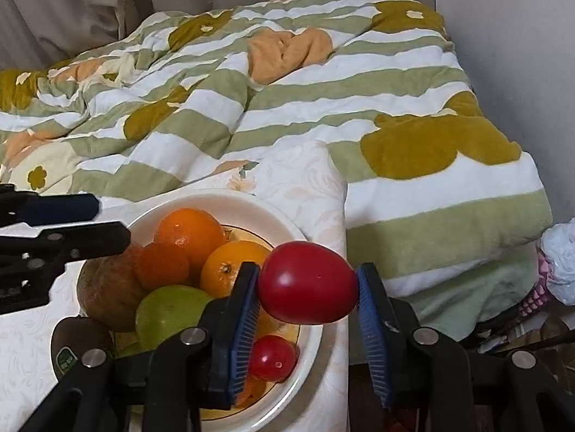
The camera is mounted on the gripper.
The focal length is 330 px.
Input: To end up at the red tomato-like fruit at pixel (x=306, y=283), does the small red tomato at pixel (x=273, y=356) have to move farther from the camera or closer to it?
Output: closer
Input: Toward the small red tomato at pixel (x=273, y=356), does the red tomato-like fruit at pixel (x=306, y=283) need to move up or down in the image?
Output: down
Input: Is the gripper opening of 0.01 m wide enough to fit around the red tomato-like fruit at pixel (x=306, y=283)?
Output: no
